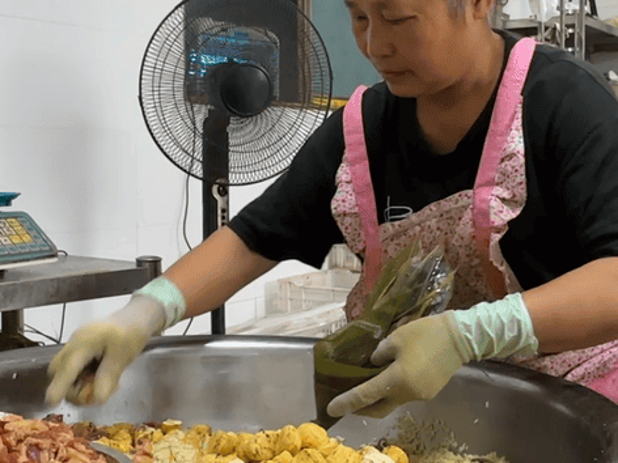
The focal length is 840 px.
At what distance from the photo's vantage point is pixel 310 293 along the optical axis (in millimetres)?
3574

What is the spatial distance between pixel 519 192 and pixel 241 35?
4.01 ft

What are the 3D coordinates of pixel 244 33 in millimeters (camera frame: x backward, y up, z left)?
(-2356, 561, 184)

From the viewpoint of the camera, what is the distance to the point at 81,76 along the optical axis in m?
2.70

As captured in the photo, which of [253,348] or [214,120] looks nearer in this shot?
[253,348]

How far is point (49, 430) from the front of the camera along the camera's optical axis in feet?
3.03

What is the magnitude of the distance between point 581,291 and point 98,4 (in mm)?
2108

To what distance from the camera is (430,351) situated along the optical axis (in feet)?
3.29

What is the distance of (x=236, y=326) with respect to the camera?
336 cm

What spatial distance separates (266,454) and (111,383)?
1.19 ft

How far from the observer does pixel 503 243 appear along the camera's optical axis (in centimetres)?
142

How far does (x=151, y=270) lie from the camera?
5.86 ft

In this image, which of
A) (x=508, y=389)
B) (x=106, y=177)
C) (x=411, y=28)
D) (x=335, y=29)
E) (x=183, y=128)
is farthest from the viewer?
(x=335, y=29)

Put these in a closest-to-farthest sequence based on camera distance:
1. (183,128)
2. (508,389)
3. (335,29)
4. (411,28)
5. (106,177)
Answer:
(508,389) < (411,28) < (183,128) < (106,177) < (335,29)

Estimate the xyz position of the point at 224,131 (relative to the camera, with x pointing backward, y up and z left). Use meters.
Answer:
(-2.37, 0.28, 0.24)

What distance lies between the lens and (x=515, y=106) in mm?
1360

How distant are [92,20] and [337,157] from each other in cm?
149

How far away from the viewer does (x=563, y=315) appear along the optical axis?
1119 mm

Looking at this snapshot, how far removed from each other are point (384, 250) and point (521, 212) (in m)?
0.25

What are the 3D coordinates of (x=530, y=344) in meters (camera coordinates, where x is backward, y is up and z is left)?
(-1.11, -0.15, -0.29)

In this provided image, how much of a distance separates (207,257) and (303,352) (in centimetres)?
40

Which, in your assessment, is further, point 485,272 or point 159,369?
point 485,272
